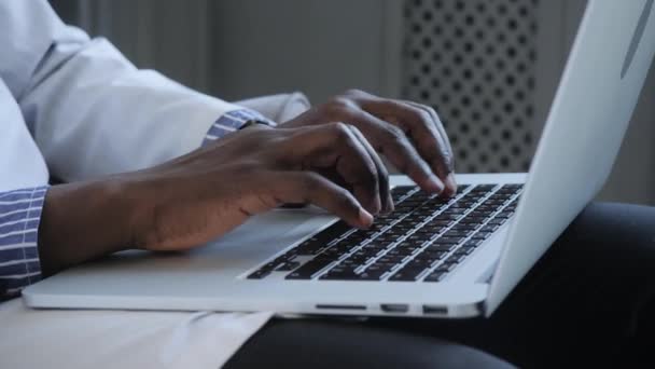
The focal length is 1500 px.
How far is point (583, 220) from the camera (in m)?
0.921
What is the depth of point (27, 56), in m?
1.143
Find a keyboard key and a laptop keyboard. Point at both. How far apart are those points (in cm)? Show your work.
Keyboard key: pixel (309, 269), depth ~ 76.1 cm
Laptop keyboard: pixel (403, 238), depth ~ 83.4 cm
Difference in the image plane ~ 5.3 cm
Depth difference = 83.4 - 76.1 = 7.3 cm
Total distance = sqrt(difference in the image plane**2 + depth difference**2) = sqrt(5.3**2 + 7.3**2) = 9.0 cm
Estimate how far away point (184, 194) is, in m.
0.803
